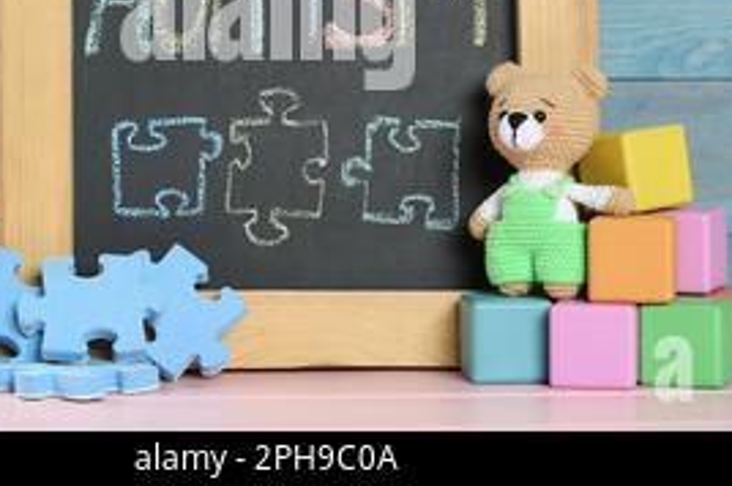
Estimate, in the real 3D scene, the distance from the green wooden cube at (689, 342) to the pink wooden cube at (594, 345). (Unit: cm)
Roughly 4.3 cm in a straight line.
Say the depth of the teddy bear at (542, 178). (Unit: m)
1.181 m or so.
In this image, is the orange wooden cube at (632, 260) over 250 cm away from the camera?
No.
